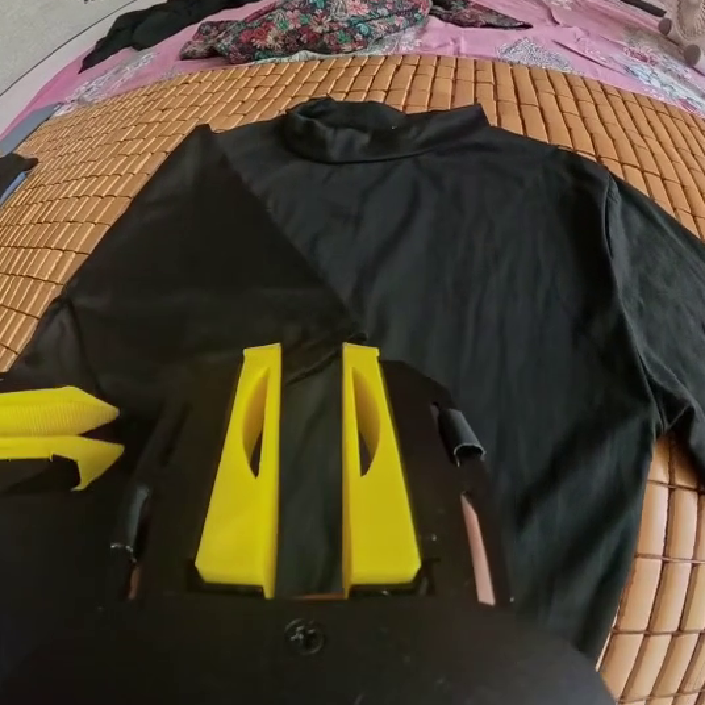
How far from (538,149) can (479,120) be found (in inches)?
2.62

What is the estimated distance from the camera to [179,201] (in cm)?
32.8

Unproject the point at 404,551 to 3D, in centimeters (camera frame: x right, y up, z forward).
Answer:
(1.0, -3.6, 6.2)

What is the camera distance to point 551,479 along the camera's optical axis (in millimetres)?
188

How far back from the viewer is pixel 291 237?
0.293 metres

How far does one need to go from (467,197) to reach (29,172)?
791 mm

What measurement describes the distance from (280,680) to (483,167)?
363 millimetres

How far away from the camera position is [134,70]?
68.1 centimetres

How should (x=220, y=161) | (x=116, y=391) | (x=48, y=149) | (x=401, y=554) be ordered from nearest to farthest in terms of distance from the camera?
(x=401, y=554) → (x=116, y=391) → (x=220, y=161) → (x=48, y=149)

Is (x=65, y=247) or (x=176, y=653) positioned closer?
(x=176, y=653)

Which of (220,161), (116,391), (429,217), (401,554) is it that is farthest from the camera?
(220,161)

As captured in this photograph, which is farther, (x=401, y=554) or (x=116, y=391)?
(x=116, y=391)

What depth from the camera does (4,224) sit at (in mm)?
419

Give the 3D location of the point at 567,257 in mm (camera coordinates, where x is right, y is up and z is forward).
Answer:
(165, 71, 253)

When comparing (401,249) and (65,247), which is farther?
(65,247)

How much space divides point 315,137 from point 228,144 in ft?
0.371

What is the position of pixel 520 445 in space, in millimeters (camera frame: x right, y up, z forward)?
(98, -53, 201)

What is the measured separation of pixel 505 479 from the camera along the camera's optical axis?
194 millimetres

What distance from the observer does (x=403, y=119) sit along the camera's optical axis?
1.109 ft

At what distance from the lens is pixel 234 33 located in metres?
0.486

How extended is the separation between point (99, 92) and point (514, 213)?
1024mm

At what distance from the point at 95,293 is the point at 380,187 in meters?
0.281

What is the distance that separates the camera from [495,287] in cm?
25.2
